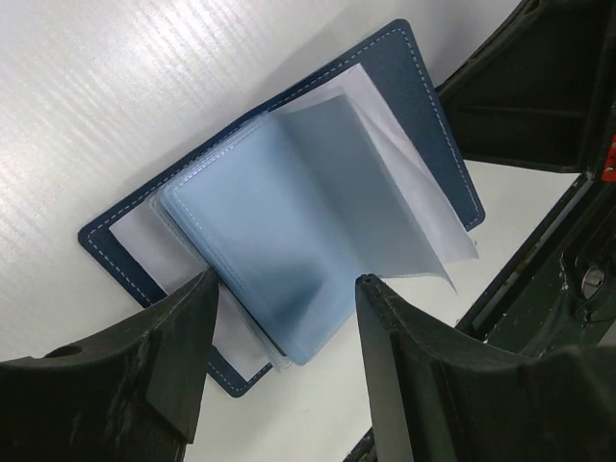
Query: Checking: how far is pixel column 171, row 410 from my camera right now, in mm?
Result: It's roughly 87 millimetres from the lens.
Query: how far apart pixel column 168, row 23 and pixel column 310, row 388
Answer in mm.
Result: It's about 183 millimetres.
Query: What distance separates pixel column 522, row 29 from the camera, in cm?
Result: It's 14.2 centimetres away.
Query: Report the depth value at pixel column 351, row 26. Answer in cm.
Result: 17.5 centimetres or so.
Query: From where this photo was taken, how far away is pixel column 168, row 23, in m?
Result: Somewhere near 0.141 metres.
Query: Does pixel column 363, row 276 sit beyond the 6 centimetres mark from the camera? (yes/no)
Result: yes
